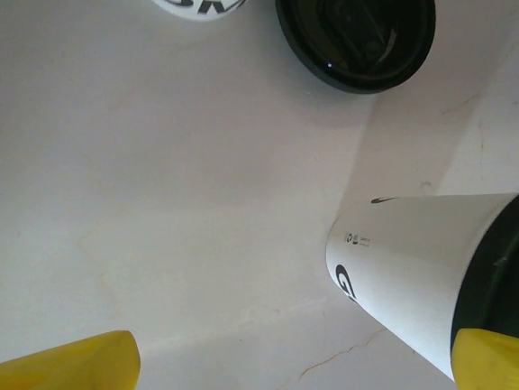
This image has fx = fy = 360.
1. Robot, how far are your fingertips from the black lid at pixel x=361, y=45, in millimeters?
170 mm in a straight line.
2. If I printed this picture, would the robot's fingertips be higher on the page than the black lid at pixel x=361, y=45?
No.
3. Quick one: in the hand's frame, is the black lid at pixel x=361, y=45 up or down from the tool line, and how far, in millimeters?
Shift 72 mm up.
